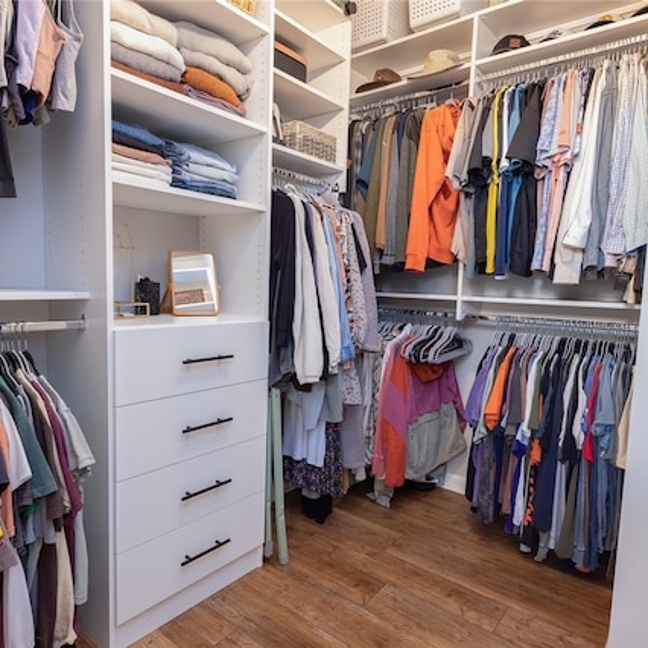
estimated depth of the folded clothes on shelf at pixel (148, 46): 1.78 m
